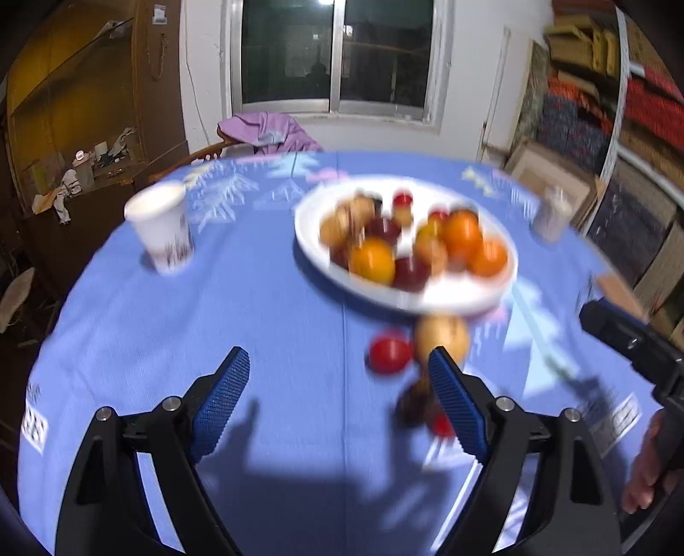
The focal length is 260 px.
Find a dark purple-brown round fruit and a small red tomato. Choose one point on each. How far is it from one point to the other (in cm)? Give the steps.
Dark purple-brown round fruit: at (411, 273), depth ~ 21.2 cm
Small red tomato: at (390, 354), depth ~ 17.3 cm
Gap across the image ~ 6.2 cm
Depth gap = 21.2 - 17.3 = 3.9 cm
Total distance = sqrt(gap across the image**2 + depth gap**2) = sqrt(6.2**2 + 3.9**2) = 7.3 cm
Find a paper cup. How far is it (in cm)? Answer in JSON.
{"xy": [157, 211], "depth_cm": 20.0}
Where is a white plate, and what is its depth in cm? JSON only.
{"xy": [457, 294], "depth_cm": 24.1}
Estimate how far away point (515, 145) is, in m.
1.172
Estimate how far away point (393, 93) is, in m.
1.176
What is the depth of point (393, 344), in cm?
17.6
